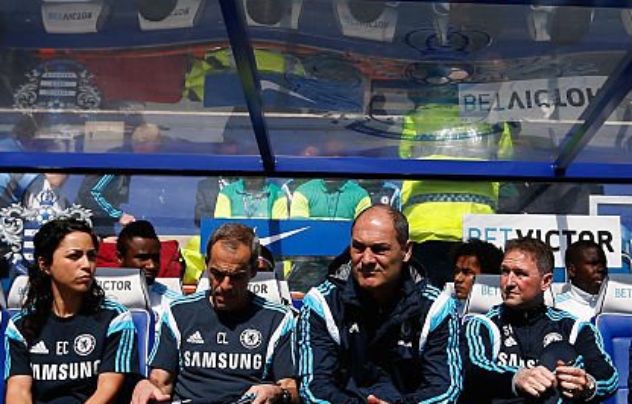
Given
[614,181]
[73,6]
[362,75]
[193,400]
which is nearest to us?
[193,400]

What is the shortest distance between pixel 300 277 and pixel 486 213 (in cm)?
139

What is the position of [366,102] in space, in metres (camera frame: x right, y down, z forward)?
(0.26, -0.52, 4.51)

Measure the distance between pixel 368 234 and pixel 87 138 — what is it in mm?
2747

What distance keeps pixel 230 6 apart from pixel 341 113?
134cm

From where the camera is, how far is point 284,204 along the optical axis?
593 cm

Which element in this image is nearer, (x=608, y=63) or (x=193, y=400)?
(x=193, y=400)

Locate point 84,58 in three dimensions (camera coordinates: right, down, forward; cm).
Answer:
(-117, -71, 409)

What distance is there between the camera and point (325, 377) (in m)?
2.80

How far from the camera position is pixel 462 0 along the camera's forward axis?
345 centimetres

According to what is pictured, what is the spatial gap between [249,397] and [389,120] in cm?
238

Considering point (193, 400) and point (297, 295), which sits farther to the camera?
point (297, 295)

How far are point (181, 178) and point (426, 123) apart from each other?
1.77 meters

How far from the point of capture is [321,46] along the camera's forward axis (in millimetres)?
3966

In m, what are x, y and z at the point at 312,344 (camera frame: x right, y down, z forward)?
(-0.02, 0.51, 2.85)

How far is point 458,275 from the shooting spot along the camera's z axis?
15.3ft

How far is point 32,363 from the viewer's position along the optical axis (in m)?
3.00

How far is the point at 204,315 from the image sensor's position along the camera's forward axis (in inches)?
118

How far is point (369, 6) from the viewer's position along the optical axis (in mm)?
3577

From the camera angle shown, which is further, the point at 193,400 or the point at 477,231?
the point at 477,231

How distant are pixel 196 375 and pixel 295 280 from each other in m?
2.97

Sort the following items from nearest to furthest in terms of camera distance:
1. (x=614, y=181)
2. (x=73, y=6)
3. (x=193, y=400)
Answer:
(x=193, y=400) → (x=73, y=6) → (x=614, y=181)

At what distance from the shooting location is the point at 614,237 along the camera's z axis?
5.70 metres
